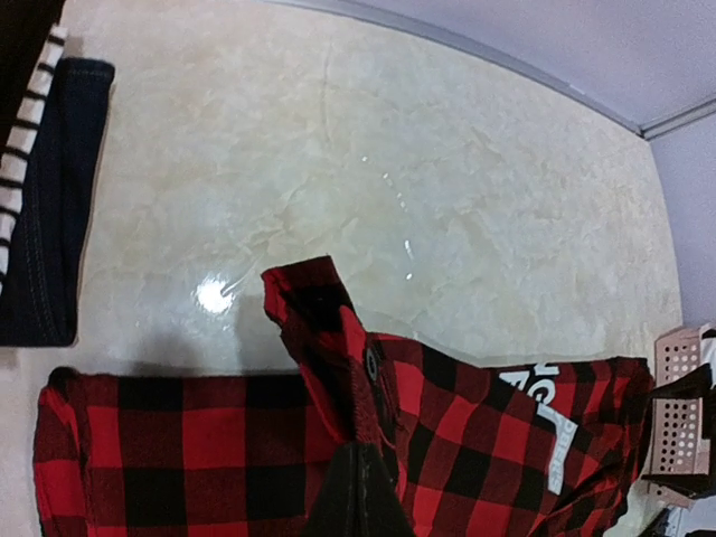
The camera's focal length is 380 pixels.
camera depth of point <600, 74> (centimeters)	44
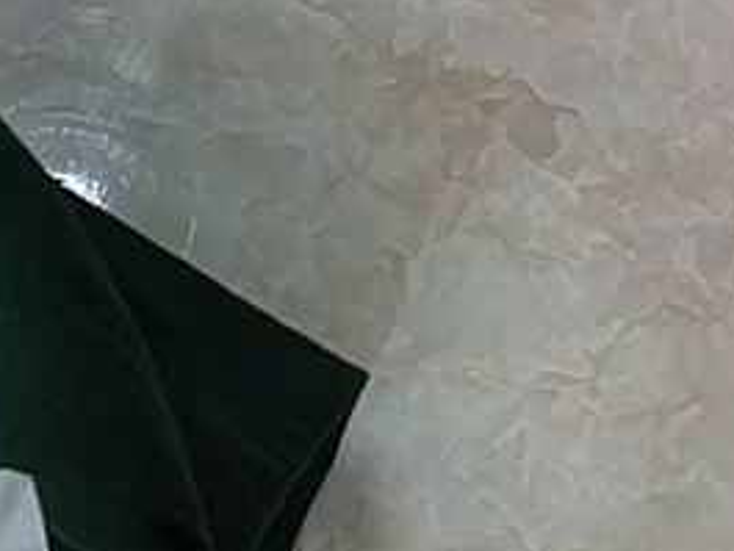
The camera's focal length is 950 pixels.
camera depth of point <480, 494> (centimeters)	36
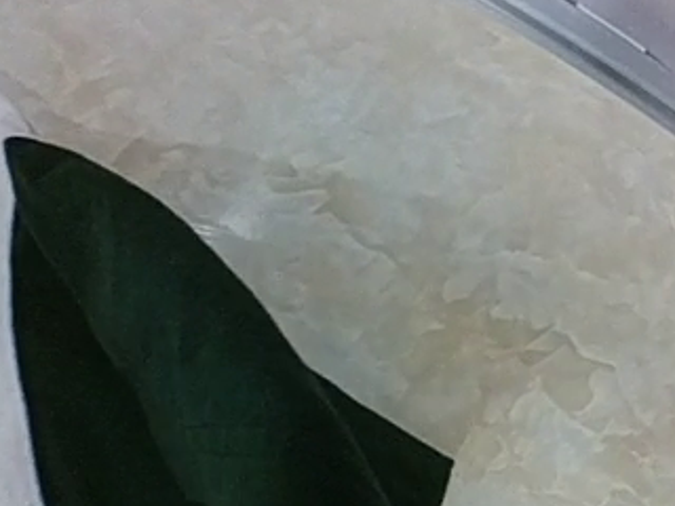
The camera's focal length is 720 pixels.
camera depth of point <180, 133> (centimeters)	29
